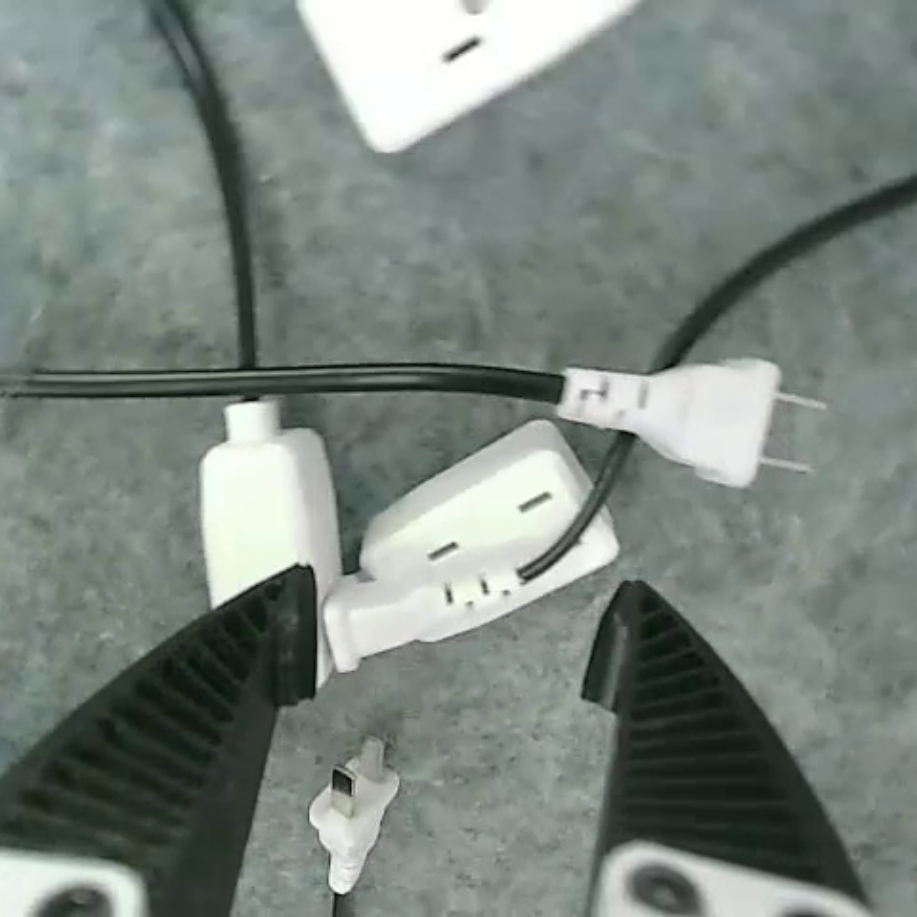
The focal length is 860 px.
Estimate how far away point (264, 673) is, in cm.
11.2
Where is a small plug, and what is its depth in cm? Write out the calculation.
Location: (344, 820)
Edge pixels: (315, 797), (381, 827)
Size in the image = sqrt((381 - 315)**2 + (827 - 797)**2) = 72 px
Physical size ~ 1.9 cm
Distance from the camera = focal length * physical size / size in the image = 860 * 1.9 / 72 = 22.7 cm
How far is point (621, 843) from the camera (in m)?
0.080
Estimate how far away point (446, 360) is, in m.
0.182
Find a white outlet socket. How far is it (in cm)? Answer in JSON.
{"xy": [497, 522], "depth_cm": 17.7}
